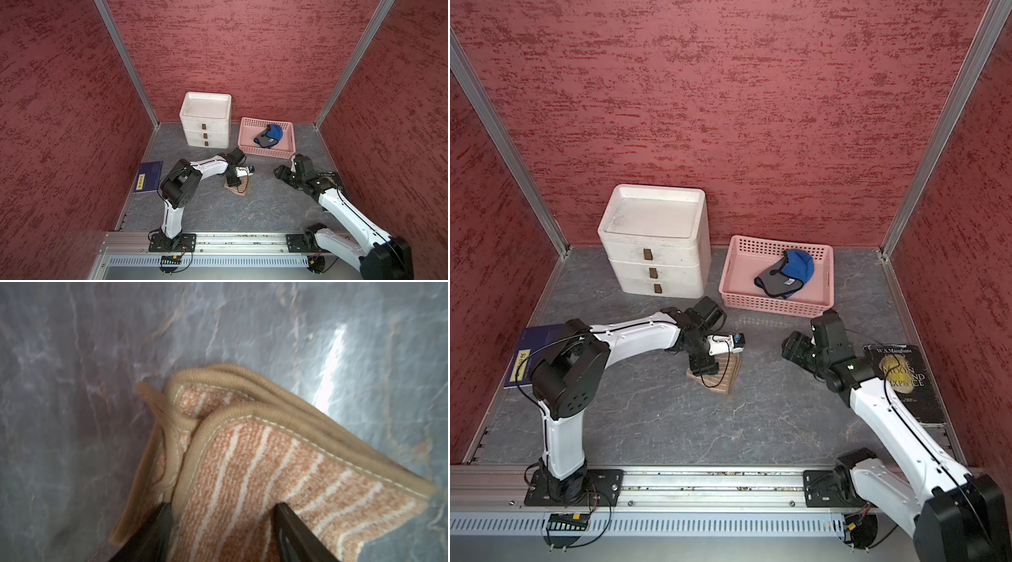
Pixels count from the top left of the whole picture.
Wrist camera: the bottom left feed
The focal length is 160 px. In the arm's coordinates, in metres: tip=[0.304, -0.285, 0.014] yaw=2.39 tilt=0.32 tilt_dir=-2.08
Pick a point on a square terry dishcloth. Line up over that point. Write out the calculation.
Square terry dishcloth: pixel (267, 463)
Going straight down, the gripper lands at: (222, 509)
Gap right in the picture ≈ 0.024 m
Gap up in the picture ≈ 0.030 m
Picture right, in the arm's axes = (cos(yaw), sin(yaw)) = (cos(2.39), sin(2.39)) = (-0.731, 0.683)
Picture up, in the arm's axes = (-sin(yaw), cos(yaw)) = (-0.683, -0.731)
Move = gap right × picture right + gap up × picture up = 0.024 × (-0.731, 0.683) + 0.030 × (-0.683, -0.731) = (-0.038, -0.006) m
New position = tip + move = (0.304, -0.285) + (-0.038, -0.006) = (0.266, -0.291) m
Length of the move = √((-0.038)² + (-0.006)²) = 0.038 m
Lined up to begin with (within 0.02 m)? 0.038 ≥ 0.02, so no
